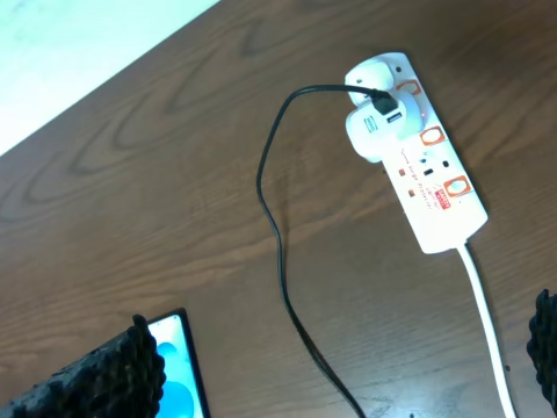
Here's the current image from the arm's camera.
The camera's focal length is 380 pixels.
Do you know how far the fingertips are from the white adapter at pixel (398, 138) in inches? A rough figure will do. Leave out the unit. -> 10
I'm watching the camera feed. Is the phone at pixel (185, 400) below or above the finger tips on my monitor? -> below
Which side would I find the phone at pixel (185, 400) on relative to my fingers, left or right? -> left
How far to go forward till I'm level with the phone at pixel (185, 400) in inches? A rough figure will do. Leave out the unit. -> 9
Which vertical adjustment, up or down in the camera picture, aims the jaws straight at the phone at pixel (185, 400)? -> down
